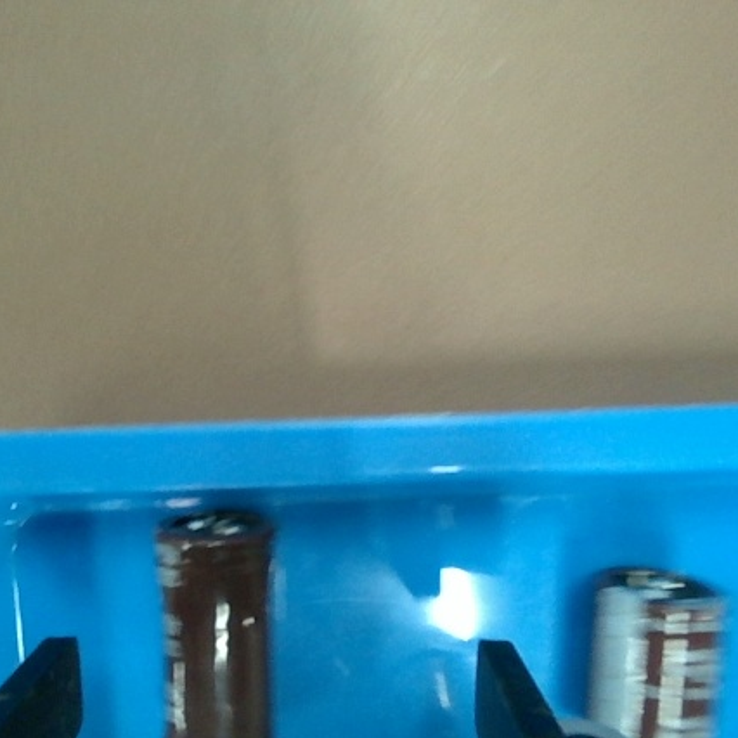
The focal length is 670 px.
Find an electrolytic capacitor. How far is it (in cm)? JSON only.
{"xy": [215, 645], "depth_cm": 14.5}
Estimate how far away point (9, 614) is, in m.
0.177
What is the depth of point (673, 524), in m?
0.178
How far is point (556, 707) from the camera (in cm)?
18.3
